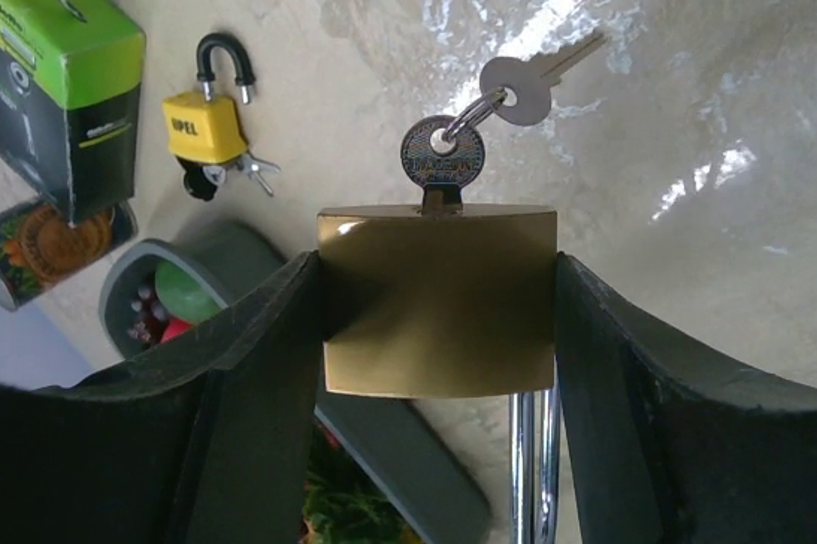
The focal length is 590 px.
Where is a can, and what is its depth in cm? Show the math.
Position in the image: (24, 248)
Edge pixels: (27, 202), (71, 275)
Size in pixels = √((71 - 27)² + (275 - 202)²) = 85 px
True size ≈ 6.7 cm
Distance = focal length · true size / size in pixels = 590 · 6.7 / 85 = 46.5 cm
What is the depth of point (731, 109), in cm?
20.8
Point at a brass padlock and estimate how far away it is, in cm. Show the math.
Position in the image: (439, 284)
Edge pixels: (437, 117), (437, 396)
Size in pixels = 396 - 117 = 279 px
True size ≈ 6.8 cm
Distance = focal length · true size / size in pixels = 590 · 6.8 / 279 = 14.4 cm
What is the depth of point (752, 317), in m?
0.244
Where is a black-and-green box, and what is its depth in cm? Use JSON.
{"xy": [57, 50], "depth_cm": 33.6}
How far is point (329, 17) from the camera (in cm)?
28.5
